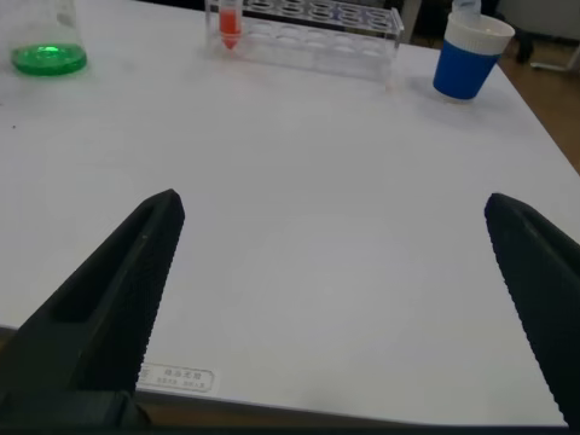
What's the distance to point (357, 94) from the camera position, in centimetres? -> 48.8
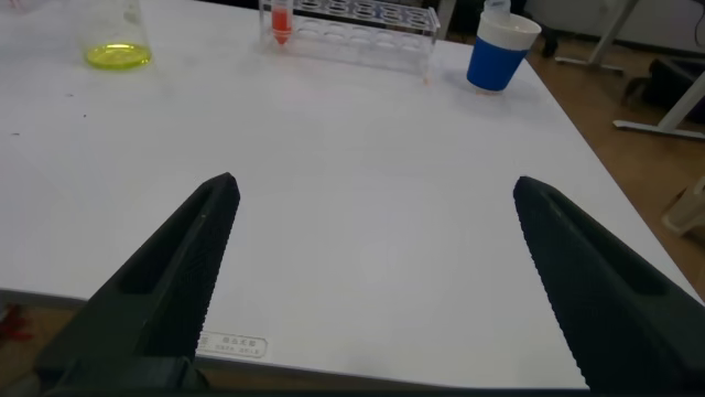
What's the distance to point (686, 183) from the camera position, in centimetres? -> 175.7
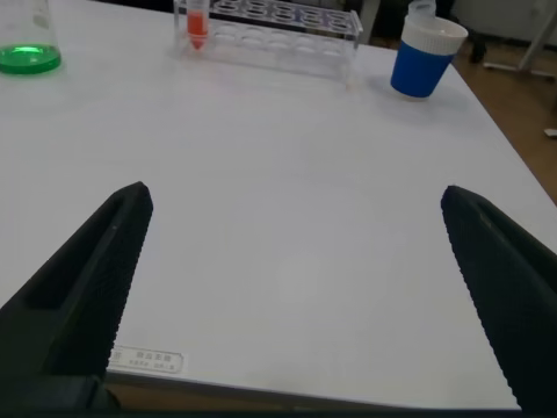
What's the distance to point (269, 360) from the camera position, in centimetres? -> 22.5
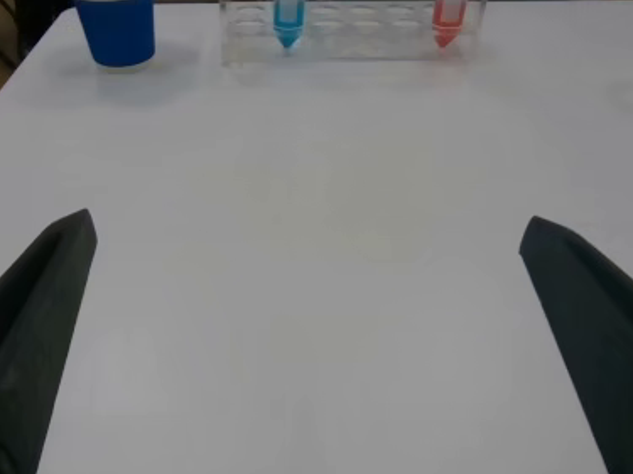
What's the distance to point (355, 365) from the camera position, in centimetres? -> 26.6
